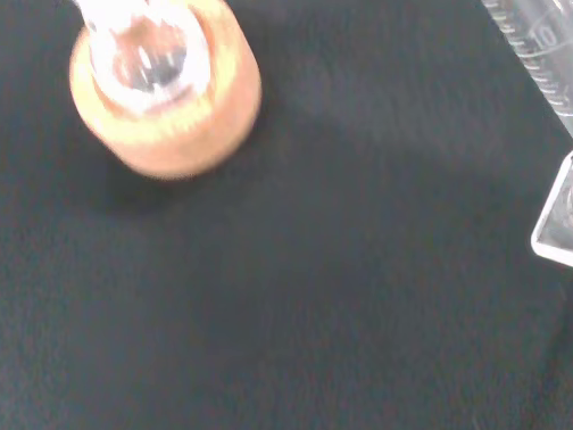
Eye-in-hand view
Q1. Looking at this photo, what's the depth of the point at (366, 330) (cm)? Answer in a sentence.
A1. The point at (366, 330) appears at a camera distance of 27.3cm.

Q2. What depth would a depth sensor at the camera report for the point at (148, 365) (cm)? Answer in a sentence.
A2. As far as I can tell, the point at (148, 365) is 28.8cm from the camera.

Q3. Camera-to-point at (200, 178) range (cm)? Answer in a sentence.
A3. From where the picture was taken, the point at (200, 178) is about 31.3cm away.

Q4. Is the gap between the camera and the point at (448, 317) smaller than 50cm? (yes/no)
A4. yes

